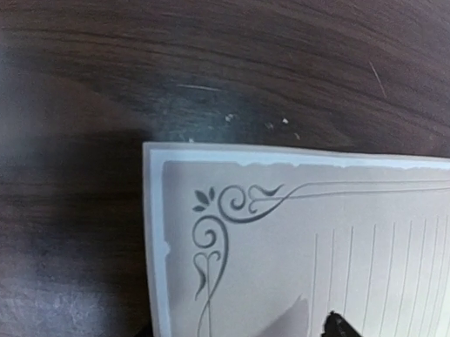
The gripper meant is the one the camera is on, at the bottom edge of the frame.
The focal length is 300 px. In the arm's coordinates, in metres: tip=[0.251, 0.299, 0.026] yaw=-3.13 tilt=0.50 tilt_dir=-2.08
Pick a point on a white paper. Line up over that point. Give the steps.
White paper: pixel (269, 239)
Where the gripper would land: (246, 332)
Error right in the picture ≈ 0.008 m
Error up in the picture ≈ 0.033 m
Picture right, in the arm's axes = (cos(yaw), sin(yaw)) = (cos(-3.13), sin(-3.13)) = (-1.000, -0.012)
Picture up, in the arm's axes = (-sin(yaw), cos(yaw)) = (0.012, -1.000)
Move = error right · picture right + error up · picture up = 0.008 · (-1.000, -0.012) + 0.033 · (0.012, -1.000) = (-0.008, -0.033) m
Goal = tip + move = (0.251, 0.299) + (-0.008, -0.033) = (0.243, 0.266) m
Distance to move = √((-0.008)² + (-0.033)²) = 0.034 m
Already lined up (within 0.02 m)? 0.034 ≥ 0.02, so no
